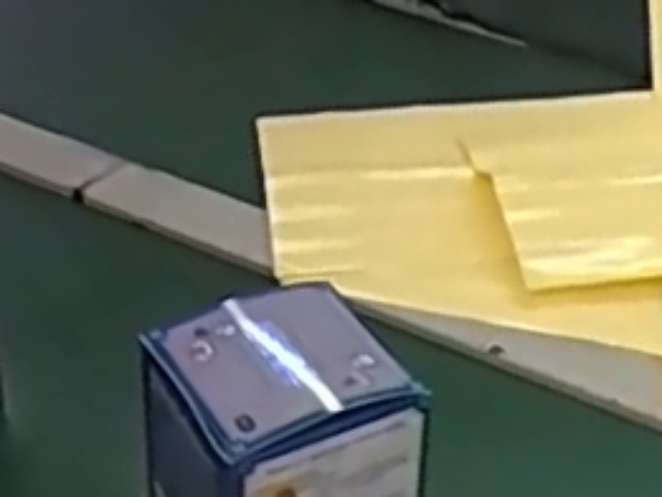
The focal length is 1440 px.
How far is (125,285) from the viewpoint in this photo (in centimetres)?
82.5

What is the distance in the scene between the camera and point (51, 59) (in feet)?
4.075

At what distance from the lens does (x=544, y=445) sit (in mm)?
705

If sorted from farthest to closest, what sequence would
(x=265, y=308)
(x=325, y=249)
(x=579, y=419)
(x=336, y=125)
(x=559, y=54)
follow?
1. (x=559, y=54)
2. (x=336, y=125)
3. (x=325, y=249)
4. (x=579, y=419)
5. (x=265, y=308)

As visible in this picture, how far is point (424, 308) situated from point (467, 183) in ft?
0.344

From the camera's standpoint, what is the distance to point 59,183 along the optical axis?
0.811 meters

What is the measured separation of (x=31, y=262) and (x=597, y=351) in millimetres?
331

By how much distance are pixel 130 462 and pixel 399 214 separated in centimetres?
21.9

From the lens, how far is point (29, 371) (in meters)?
0.861

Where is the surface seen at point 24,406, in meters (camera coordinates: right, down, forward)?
(-0.177, 0.092, 0.870)

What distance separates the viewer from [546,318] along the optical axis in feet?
2.359

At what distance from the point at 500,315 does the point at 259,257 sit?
0.451 ft

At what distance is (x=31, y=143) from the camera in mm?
821

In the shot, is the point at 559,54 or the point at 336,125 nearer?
the point at 336,125

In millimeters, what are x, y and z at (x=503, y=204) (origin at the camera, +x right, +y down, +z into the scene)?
(93, -24, 773)

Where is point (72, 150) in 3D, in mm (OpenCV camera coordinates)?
(-143, -55, 822)

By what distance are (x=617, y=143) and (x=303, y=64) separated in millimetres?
412

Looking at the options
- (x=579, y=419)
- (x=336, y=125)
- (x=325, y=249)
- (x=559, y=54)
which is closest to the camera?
(x=579, y=419)

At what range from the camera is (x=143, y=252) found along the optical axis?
81.6 centimetres

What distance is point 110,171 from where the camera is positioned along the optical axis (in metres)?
0.812

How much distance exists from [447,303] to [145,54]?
1.797 ft

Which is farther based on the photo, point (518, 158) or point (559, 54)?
point (559, 54)
